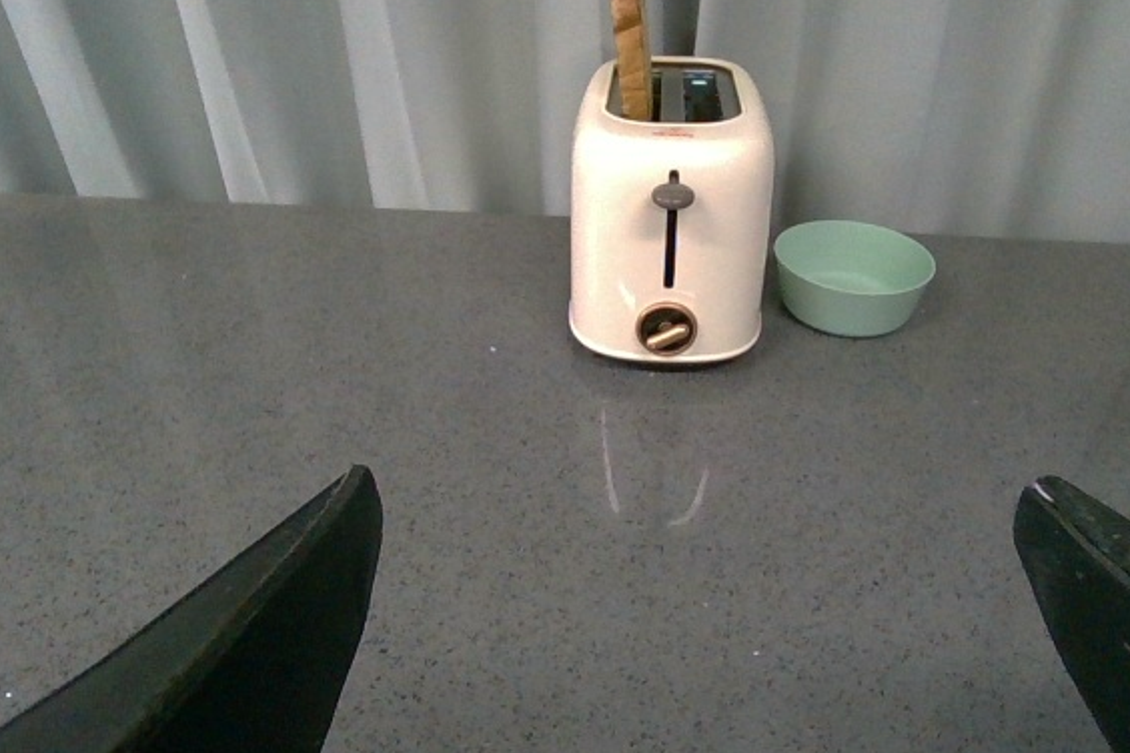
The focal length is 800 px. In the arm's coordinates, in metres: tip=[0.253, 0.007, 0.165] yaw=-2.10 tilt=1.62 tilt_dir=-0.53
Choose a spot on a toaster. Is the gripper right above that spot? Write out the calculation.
Toaster: at (672, 189)
Going straight down, the gripper lands: below the image
Gap right in the image ≈ 0.026 m
Gap up in the image ≈ 0.364 m
Image right, in the arm's axes = (cos(yaw), sin(yaw)) = (cos(-2.10), sin(-2.10)) = (-0.505, -0.863)
Image up, in the arm's axes = (-sin(yaw), cos(yaw)) = (0.863, -0.505)
Move = gap right · image right + gap up · image up = 0.026 · (-0.505, -0.863) + 0.364 · (0.863, -0.505) = (0.301, -0.206) m
New position = tip + move = (0.253, 0.007) + (0.301, -0.206) = (0.554, -0.199) m
Length of the move = √(0.301² + (-0.206)²) = 0.365 m
Lined up (within 0.02 m)? 0.365 ≥ 0.02, so no
